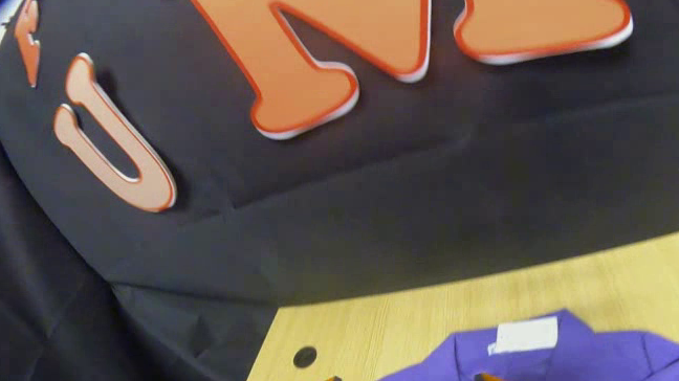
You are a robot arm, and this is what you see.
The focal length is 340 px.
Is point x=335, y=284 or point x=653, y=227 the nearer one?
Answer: Point x=653, y=227 is closest.
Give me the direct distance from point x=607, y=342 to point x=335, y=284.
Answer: About 427 millimetres apart.
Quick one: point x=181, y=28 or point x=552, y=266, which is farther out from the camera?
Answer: I think point x=552, y=266.
